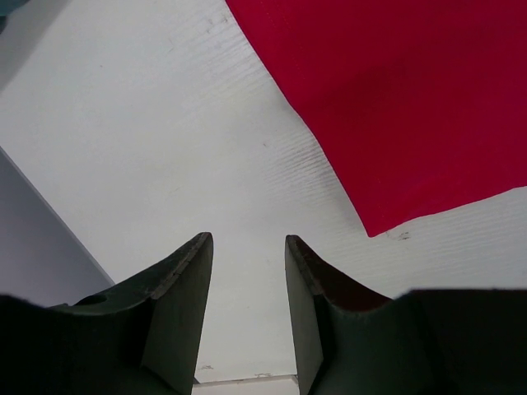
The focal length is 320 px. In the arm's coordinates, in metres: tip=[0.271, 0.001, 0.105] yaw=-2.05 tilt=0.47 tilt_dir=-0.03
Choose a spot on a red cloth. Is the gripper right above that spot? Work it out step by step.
Red cloth: pixel (407, 88)
Going straight down, the gripper lands at: (281, 170)
Offset right in the image ≈ 0.073 m
Offset up in the image ≈ 0.058 m
Image right, in the arm's axes = (cos(yaw), sin(yaw)) = (cos(-2.05), sin(-2.05)) = (-0.461, -0.887)
Image up, in the arm's axes = (-sin(yaw), cos(yaw)) = (0.887, -0.461)
Move = offset right × image right + offset up × image up = 0.073 × (-0.461, -0.887) + 0.058 × (0.887, -0.461) = (0.018, -0.091) m
Goal = tip + move = (0.271, 0.001) + (0.018, -0.091) = (0.289, -0.090) m
Distance to move = √(0.018² + (-0.091)²) = 0.093 m
Lined up (within 0.02 m)? 0.093 ≥ 0.02, so no
